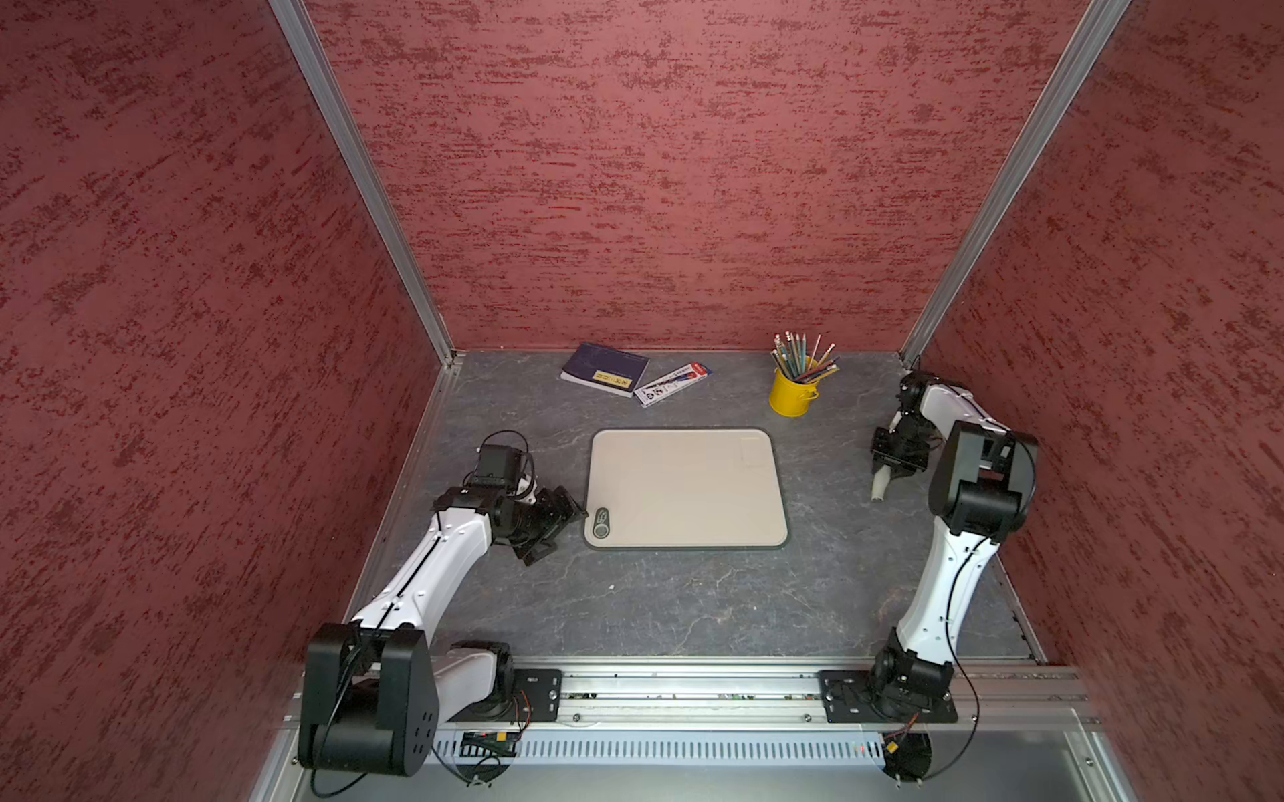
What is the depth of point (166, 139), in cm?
55.1
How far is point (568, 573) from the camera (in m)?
0.881
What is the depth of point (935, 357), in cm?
117.2
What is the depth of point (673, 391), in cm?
115.0
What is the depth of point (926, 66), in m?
0.773
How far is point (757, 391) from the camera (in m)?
1.154
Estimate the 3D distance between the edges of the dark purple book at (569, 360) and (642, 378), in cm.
18.9
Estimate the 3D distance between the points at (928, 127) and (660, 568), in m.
0.916
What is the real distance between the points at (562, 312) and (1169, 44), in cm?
108.4
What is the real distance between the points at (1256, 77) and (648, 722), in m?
1.124
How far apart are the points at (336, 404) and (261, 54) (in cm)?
52.5
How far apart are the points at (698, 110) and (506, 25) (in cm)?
32.0
